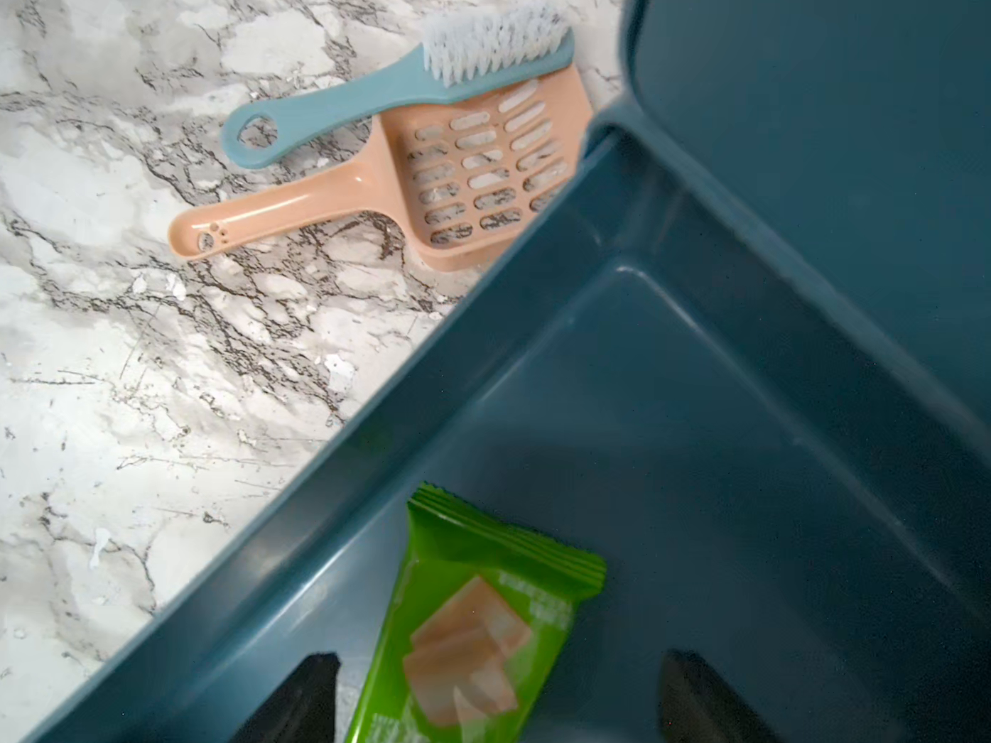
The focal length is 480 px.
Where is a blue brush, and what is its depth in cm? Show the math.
Location: (482, 52)
Endpoints: (221, 133), (563, 21)
Size in the image = √((563 − 221)² + (133 − 21)²) = 360 px
Physical size ≈ 15.9 cm
Depth = focal length × physical size ÷ size in the image = 480 × 15.9 ÷ 360 = 21.2 cm
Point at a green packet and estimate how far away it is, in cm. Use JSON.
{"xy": [491, 584], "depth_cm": 11.0}
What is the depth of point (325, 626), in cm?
13.1
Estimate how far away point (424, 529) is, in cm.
11.4
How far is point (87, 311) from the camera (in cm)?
22.4
